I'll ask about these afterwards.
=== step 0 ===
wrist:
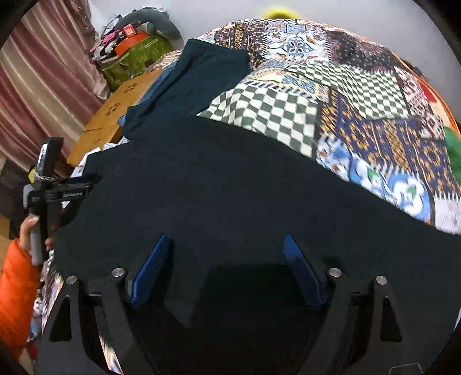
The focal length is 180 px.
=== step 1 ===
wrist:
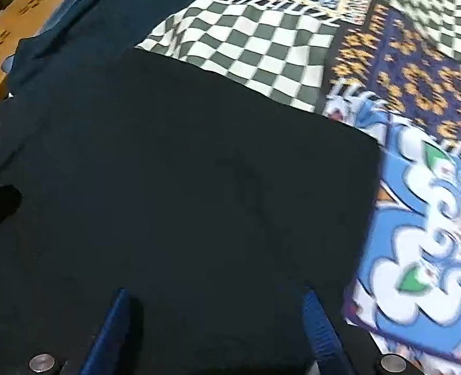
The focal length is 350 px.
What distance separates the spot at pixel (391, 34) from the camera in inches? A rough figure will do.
9

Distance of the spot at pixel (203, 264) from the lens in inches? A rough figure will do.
5

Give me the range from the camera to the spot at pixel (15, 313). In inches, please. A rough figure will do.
5

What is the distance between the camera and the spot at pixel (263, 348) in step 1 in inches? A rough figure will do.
4

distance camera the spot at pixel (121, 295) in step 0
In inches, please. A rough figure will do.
2

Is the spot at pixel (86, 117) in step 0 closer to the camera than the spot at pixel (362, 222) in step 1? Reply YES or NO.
NO

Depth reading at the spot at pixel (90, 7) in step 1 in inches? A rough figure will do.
15

